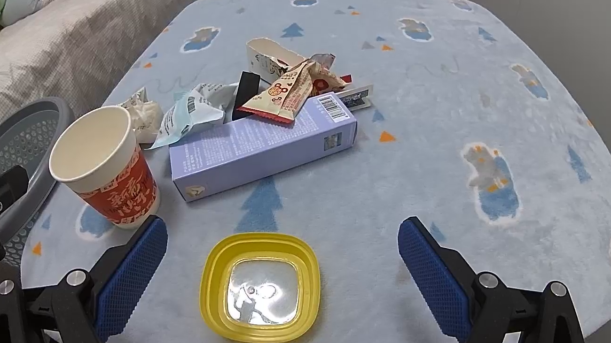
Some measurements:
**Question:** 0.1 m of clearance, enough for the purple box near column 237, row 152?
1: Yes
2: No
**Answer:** 1: Yes

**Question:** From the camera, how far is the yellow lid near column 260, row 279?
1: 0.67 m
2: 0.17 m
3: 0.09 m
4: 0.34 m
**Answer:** 2: 0.17 m

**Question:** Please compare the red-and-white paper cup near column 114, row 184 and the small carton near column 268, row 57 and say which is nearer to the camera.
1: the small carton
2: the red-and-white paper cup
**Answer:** 2: the red-and-white paper cup

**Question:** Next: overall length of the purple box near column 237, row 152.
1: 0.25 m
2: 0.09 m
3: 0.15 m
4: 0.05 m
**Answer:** 3: 0.15 m

